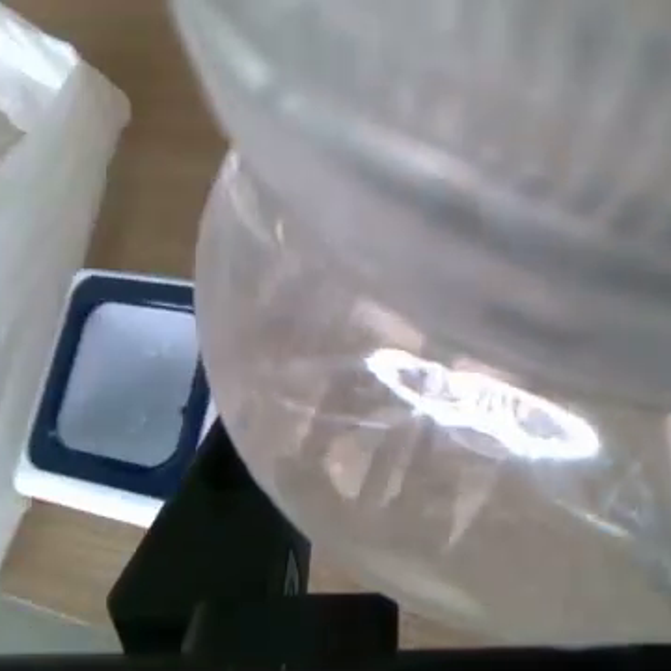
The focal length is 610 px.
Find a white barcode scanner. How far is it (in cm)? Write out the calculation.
Position in the image: (122, 403)
Endpoints: (94, 513), (164, 278)
Span in the image = √((164 - 94)² + (513 - 278)²) = 245 px
Physical span ≈ 10.9 cm
Distance = focal length · physical span / span in the image = 610 · 10.9 / 245 = 27.1 cm
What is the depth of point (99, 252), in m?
0.376
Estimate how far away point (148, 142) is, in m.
0.408
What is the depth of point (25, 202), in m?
0.299
